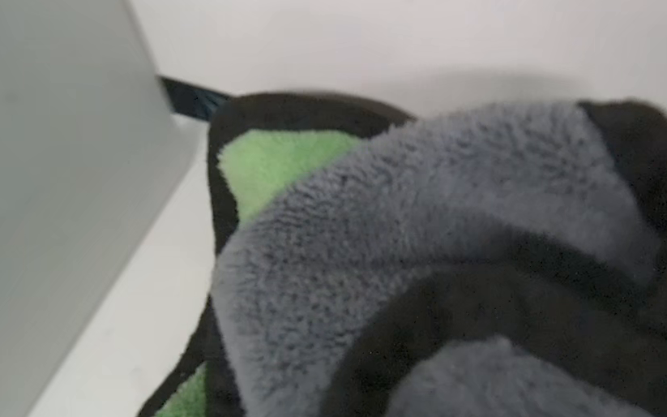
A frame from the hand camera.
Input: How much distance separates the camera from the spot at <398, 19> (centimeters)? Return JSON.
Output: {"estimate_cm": 10.6}
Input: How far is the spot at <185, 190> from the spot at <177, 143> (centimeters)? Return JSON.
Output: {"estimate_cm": 1.2}
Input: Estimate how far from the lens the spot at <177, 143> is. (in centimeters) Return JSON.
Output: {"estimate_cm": 16.5}
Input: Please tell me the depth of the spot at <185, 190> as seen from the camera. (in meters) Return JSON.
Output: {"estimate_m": 0.167}
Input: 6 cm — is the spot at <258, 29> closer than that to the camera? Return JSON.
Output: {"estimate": false}
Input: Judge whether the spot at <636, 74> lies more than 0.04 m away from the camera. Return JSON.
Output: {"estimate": true}
